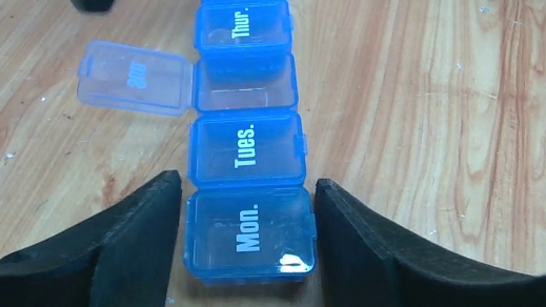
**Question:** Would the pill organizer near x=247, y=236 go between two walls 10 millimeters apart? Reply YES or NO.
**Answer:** NO

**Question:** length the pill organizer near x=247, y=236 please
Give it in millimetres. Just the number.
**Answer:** 40

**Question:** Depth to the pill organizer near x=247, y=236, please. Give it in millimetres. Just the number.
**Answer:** 124

